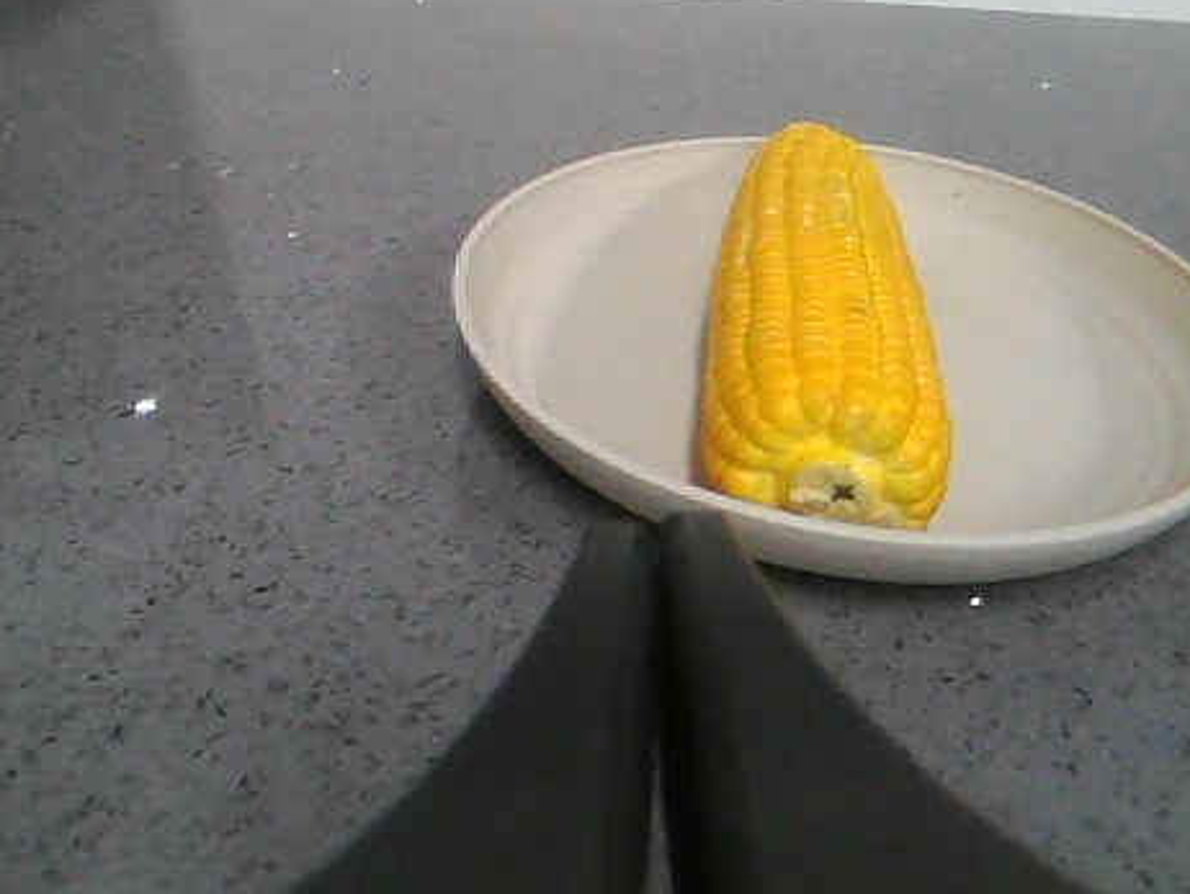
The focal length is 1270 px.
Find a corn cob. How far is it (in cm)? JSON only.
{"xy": [820, 413], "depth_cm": 23.8}
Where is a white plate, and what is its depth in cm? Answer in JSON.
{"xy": [1106, 374], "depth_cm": 32.6}
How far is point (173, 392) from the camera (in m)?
0.306
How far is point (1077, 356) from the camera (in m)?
0.334
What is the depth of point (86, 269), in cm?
35.5
